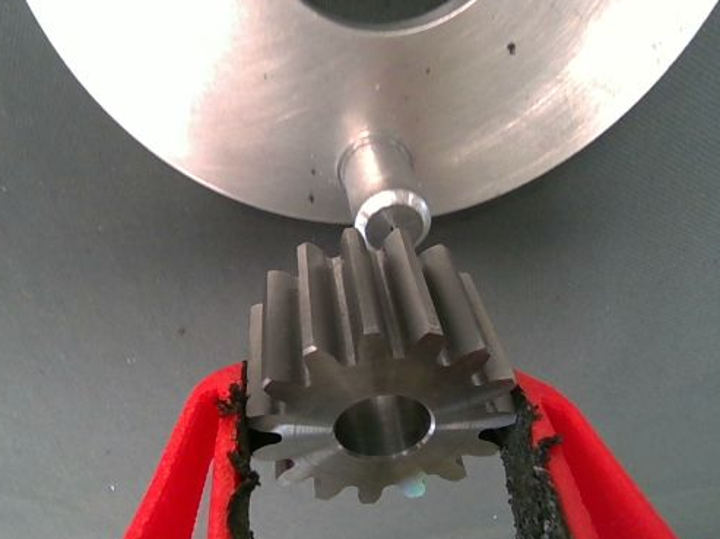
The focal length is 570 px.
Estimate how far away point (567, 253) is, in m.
0.15
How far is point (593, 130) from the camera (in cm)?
12.4
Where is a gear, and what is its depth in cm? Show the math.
Pixel: (380, 373)
Endpoints: (248, 362), (511, 370)
Size in the image = √((511 - 248)² + (370 - 362)²) = 263 px
Physical size ≈ 3.9 cm
Depth = focal length × physical size / size in the image = 570 × 3.9 / 263 = 8.5 cm
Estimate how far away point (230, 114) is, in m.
0.12
